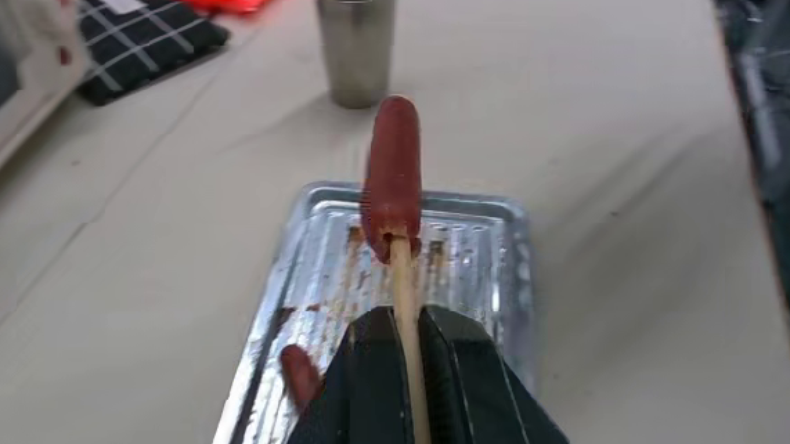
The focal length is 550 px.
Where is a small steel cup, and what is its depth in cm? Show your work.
Location: (354, 36)
Edge pixels: (320, 33), (393, 39)
Size in pixels = √((393 − 320)² + (39 − 33)²) = 73 px
Actual size ≈ 5.1 cm
Depth = focal length × actual size / size in pixels = 550 × 5.1 / 73 = 38.4 cm
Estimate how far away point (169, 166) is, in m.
0.37
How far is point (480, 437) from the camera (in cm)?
6.4
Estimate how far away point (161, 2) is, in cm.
50.5
